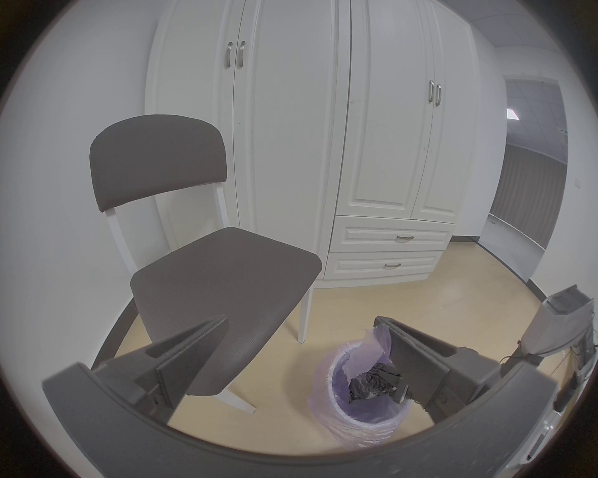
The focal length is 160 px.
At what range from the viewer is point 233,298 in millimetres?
273

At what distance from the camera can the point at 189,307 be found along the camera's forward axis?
24.1 centimetres

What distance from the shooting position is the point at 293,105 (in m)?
0.450

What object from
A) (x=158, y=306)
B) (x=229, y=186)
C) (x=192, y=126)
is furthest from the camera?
(x=229, y=186)

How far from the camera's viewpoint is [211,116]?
1.437ft

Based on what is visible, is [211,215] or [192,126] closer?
[192,126]

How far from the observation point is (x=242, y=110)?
443 mm

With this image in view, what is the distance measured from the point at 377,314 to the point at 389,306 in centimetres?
9.8

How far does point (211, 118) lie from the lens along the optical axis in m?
0.441

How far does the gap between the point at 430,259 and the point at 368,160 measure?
0.770 m

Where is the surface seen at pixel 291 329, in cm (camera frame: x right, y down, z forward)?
(-3.4, 40.1, 66.6)

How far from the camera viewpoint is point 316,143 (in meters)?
0.523

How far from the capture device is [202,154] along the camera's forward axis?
1.286 ft

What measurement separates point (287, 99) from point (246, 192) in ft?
1.210

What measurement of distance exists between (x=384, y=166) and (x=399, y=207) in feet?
0.697

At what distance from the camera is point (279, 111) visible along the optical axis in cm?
45.7

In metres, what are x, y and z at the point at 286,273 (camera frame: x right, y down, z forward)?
(-0.029, 0.073, 0.349)

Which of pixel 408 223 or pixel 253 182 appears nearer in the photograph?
pixel 253 182

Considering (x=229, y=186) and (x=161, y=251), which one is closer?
(x=229, y=186)

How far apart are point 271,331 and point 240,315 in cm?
5.9

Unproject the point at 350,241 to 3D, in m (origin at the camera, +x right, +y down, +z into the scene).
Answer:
(0.239, 0.008, 0.737)

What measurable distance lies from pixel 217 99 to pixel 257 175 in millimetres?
319

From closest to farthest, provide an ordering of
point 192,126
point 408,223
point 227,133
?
point 192,126 < point 227,133 < point 408,223
